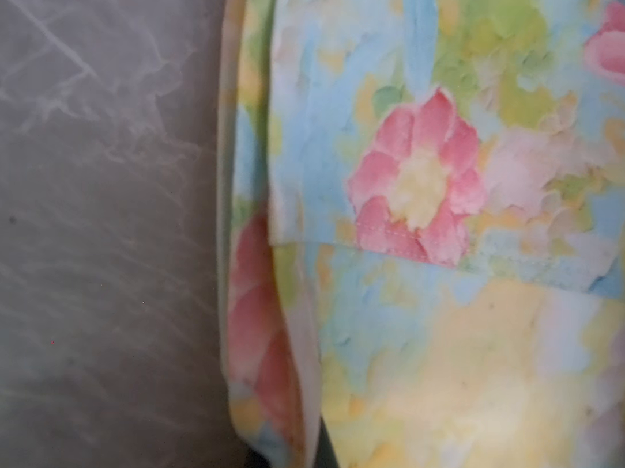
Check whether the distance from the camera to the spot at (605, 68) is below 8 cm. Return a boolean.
false

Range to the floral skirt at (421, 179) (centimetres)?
approx. 10.4 cm

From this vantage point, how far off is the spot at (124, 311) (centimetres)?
approx. 8.6 cm

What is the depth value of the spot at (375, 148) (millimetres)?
approx. 98 mm

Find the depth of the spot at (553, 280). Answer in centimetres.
approx. 11.9 cm

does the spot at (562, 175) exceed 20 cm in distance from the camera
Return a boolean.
false

